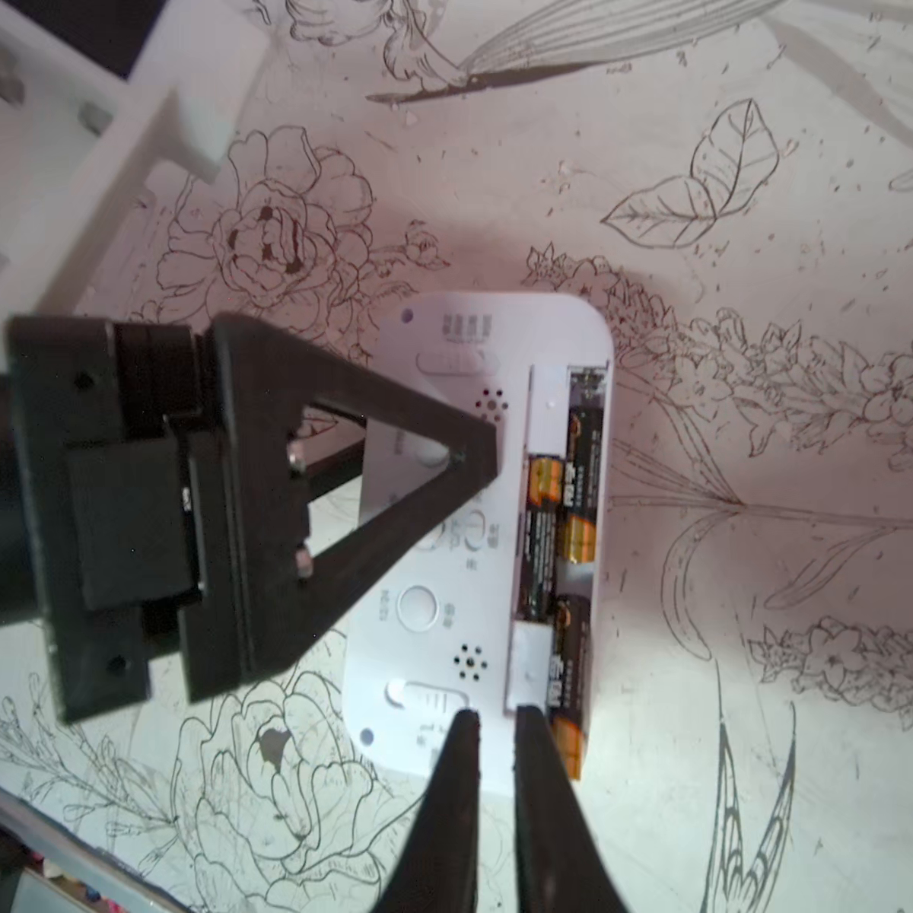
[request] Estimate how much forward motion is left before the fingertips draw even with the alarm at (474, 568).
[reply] 2.3 inches
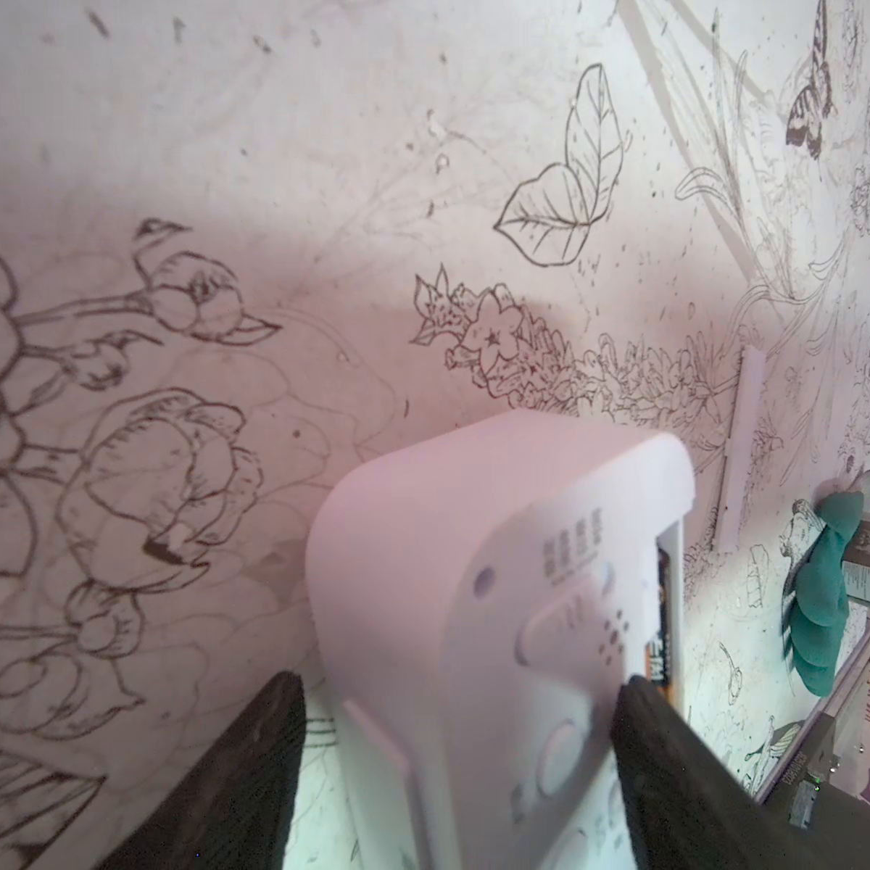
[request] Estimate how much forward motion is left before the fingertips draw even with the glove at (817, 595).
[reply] 7.2 inches
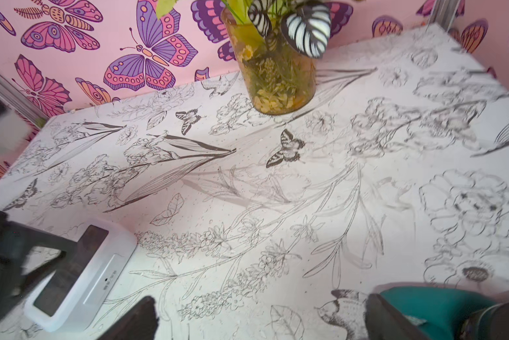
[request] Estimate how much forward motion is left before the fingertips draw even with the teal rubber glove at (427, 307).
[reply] 3.2 inches
